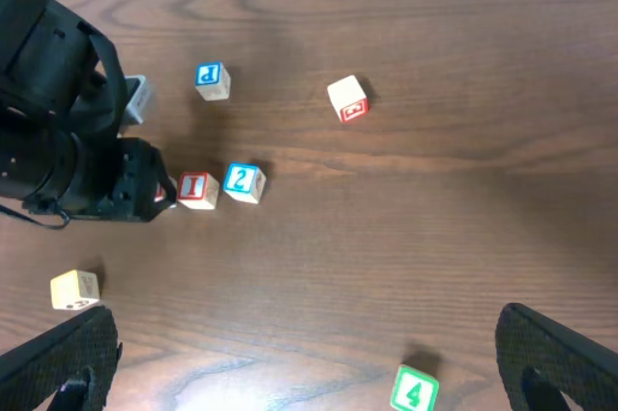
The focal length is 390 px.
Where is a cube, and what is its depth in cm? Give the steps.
Position in the image: (244, 182)
Edges: (226, 176), (262, 187)
Apparent size = √((262 - 226)² + (187 - 176)²) = 38 px
True size ≈ 3.8 cm
Depth = focal length · true size / apparent size = 390 · 3.8 / 38 = 39.0 cm
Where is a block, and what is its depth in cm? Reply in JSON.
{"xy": [76, 285], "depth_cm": 38.1}
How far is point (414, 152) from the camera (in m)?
0.387
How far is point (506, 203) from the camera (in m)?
0.353
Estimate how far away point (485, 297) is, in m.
0.331
